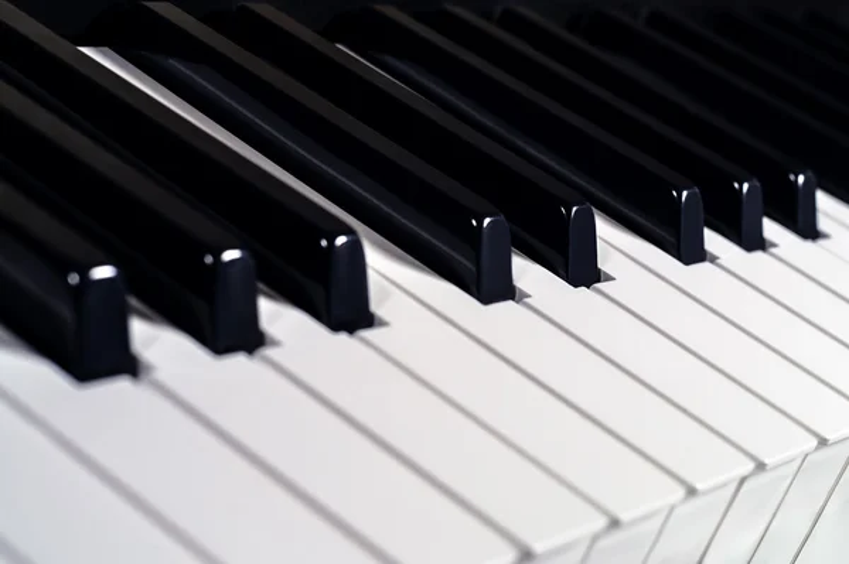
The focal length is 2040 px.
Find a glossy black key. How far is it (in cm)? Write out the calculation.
Pixel: (320, 168)
Endpoints: (125, 53), (487, 290)
Apparent size = sqrt((487 - 125)**2 + (290 - 53)**2) = 433 px
Physical size ~ 6.1 cm
Distance from the camera = focal length * physical size / apparent size = 2040 * 6.1 / 433 = 28.7 cm
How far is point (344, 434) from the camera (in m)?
0.229
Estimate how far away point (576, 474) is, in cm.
23.4
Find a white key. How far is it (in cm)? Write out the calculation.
Pixel: (579, 378)
Endpoints: (375, 253), (740, 474)
Apparent size = sqrt((740 - 375)**2 + (474 - 253)**2) = 427 px
Physical size ~ 5.4 cm
Distance from the camera = focal length * physical size / apparent size = 2040 * 5.4 / 427 = 25.8 cm
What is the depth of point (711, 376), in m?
0.269
